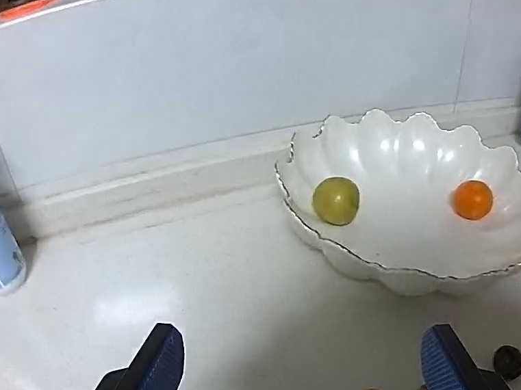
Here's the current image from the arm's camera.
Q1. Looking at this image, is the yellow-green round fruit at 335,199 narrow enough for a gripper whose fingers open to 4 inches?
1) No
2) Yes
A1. 2)

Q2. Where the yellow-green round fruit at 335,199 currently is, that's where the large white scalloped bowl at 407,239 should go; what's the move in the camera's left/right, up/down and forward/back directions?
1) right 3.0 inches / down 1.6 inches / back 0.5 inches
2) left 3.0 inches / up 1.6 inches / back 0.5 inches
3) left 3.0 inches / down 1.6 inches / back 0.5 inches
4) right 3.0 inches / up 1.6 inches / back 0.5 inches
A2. 2)

